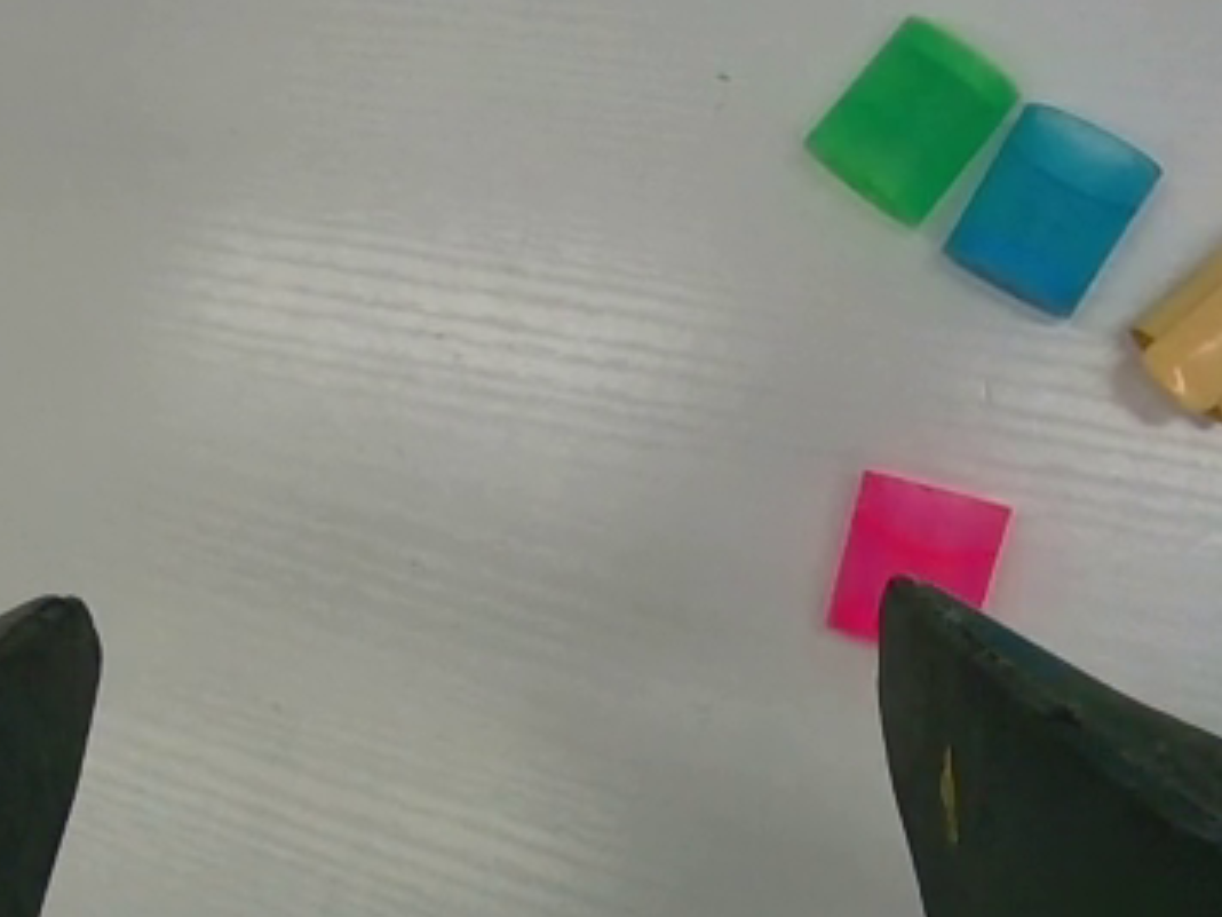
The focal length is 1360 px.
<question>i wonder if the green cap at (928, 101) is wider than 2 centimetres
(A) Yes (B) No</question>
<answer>(A) Yes</answer>
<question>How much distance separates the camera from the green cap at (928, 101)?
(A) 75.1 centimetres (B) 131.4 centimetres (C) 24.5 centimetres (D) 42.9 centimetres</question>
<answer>(C) 24.5 centimetres</answer>
